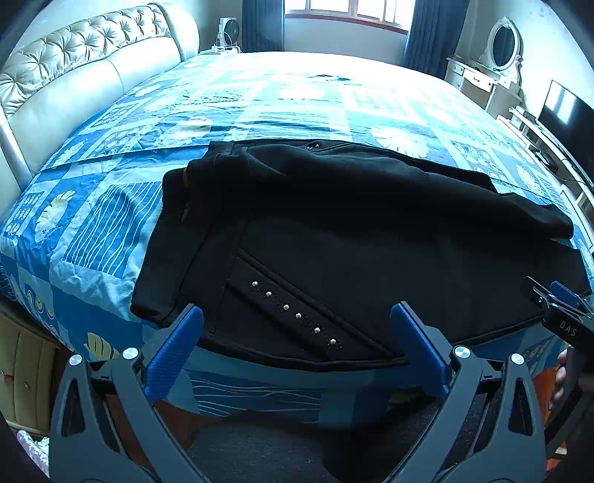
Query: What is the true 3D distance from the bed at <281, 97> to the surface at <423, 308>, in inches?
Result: 21.7
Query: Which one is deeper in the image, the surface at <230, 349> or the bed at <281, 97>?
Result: bed at <281, 97>
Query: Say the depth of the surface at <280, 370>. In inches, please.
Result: 7.0
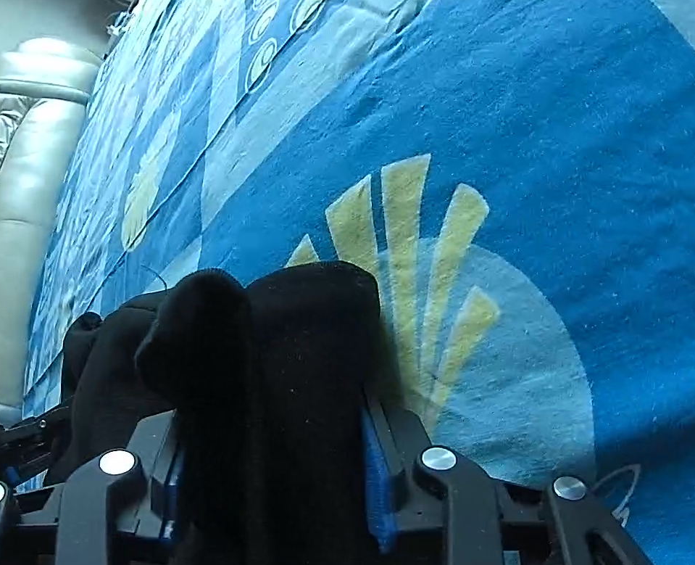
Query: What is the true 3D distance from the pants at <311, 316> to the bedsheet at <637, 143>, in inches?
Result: 3.3
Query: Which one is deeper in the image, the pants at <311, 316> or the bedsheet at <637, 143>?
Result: pants
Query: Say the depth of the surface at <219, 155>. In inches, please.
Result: 9.5
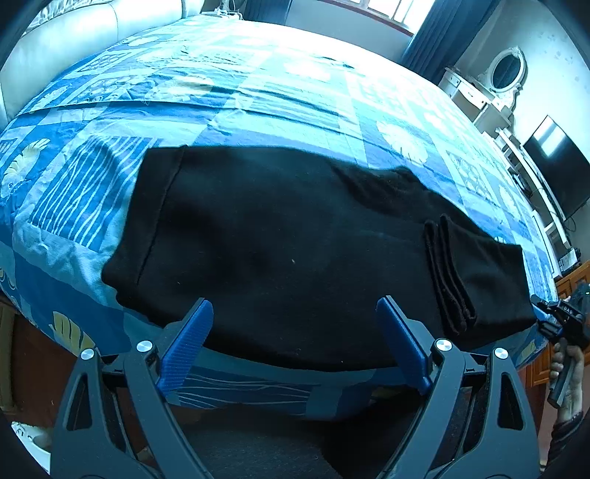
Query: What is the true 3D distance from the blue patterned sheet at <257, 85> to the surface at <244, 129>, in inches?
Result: 6.7
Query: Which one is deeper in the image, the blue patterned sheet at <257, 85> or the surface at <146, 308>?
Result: blue patterned sheet at <257, 85>
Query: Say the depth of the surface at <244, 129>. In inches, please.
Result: 10.5
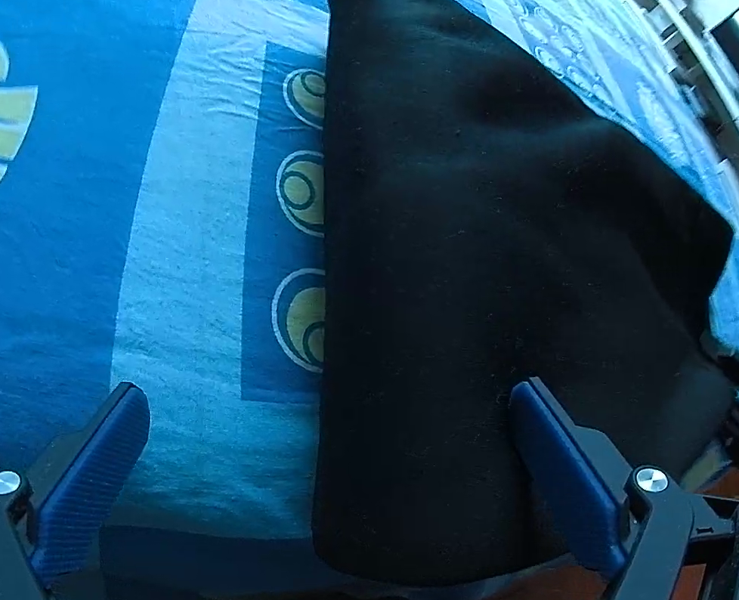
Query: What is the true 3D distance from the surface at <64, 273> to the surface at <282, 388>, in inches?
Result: 3.0
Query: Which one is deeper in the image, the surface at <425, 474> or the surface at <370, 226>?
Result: surface at <370, 226>
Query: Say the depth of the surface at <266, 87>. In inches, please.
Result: 7.0
